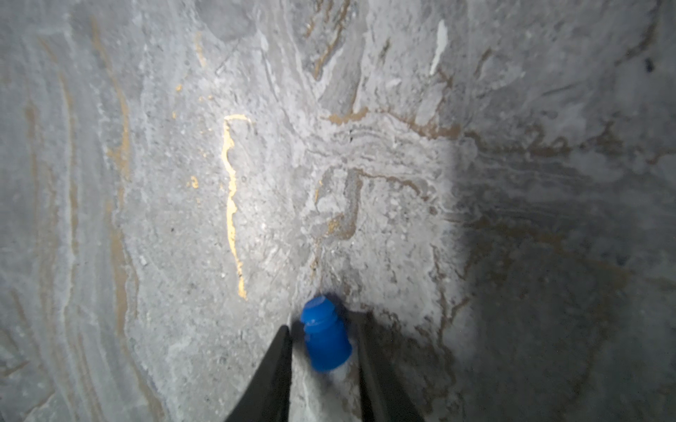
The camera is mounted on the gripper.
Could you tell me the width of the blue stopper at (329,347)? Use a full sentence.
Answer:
The estimated width of the blue stopper at (329,347) is 0.6 in.
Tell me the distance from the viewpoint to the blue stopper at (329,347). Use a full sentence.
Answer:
The blue stopper at (329,347) appears at a camera distance of 3.4 in.
